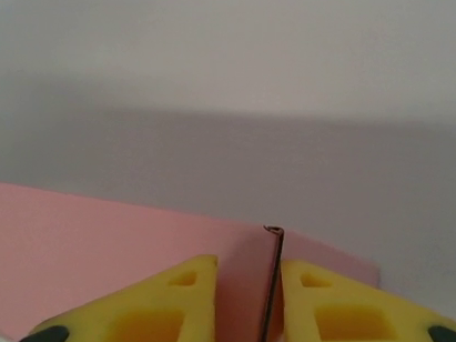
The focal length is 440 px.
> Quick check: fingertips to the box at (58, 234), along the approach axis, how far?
~25 mm
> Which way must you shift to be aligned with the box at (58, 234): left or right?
left
